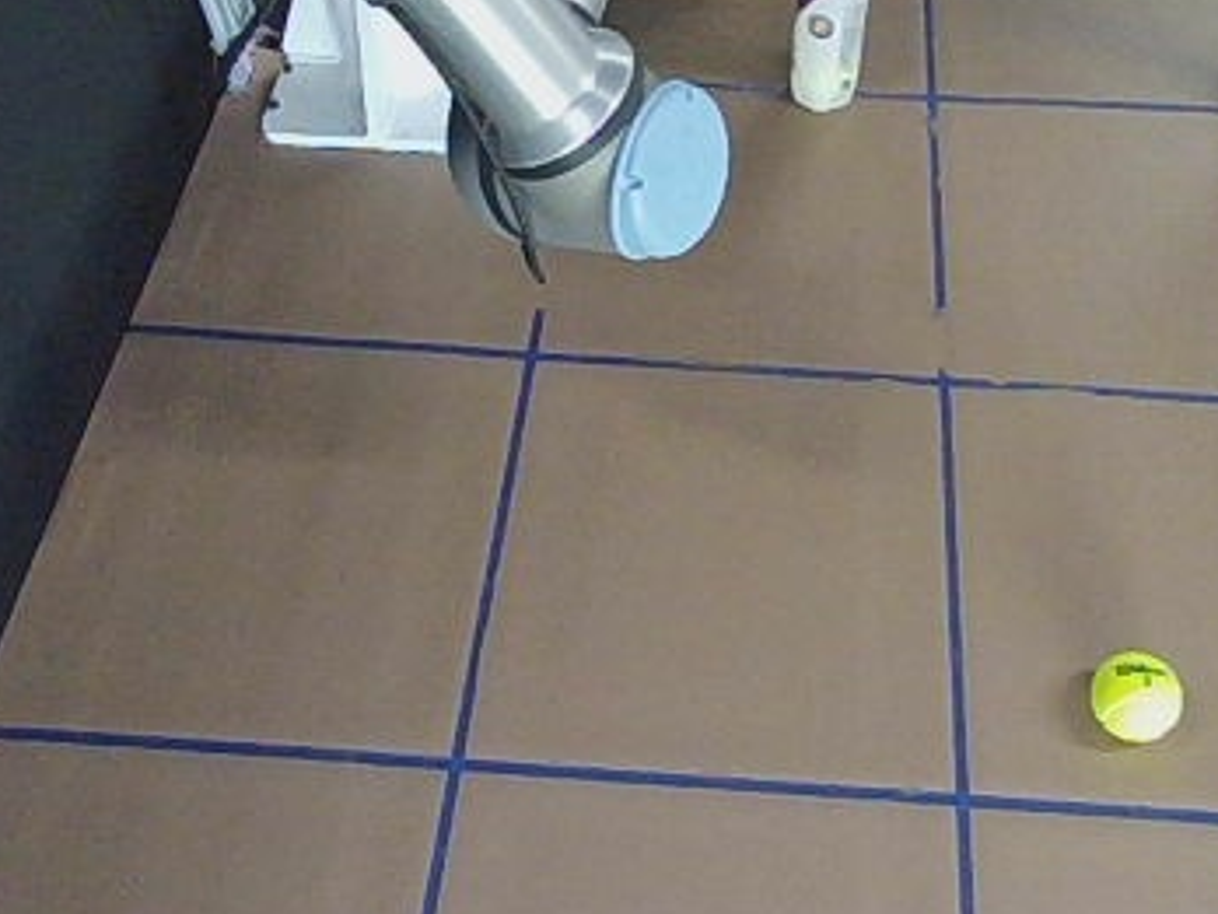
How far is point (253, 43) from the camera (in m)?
1.44
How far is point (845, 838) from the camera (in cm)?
98.7
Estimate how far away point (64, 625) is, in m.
1.09
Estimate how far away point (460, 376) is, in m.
1.24
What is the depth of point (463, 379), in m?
1.23
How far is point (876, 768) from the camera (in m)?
1.02
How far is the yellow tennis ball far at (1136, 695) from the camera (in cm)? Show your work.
Real span ≈ 6.9 cm
Opposite edges: (1090, 695), (1181, 695)
Span in the image = 1181 - 1090 = 91 px
Focal length ≈ 1290 px
Distance from the camera = focal length × real span / span in the image = 1290 × 6.9 / 91 = 97.8 cm
